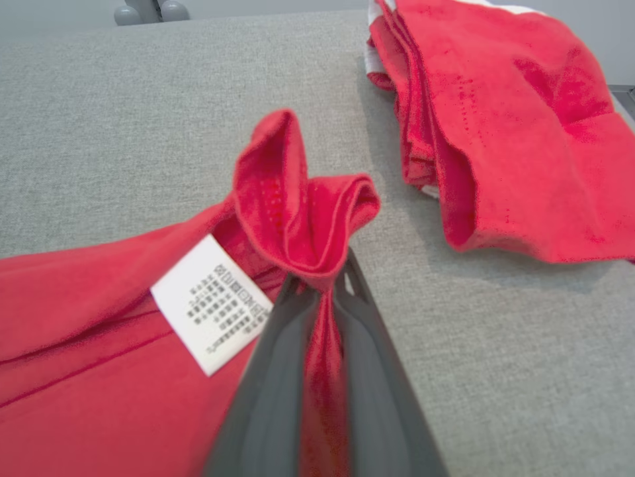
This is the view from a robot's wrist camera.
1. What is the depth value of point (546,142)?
12.8 centimetres.
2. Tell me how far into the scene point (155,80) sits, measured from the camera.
21.3 centimetres.
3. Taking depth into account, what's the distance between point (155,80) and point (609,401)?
30.1 centimetres.
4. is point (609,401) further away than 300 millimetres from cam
No.
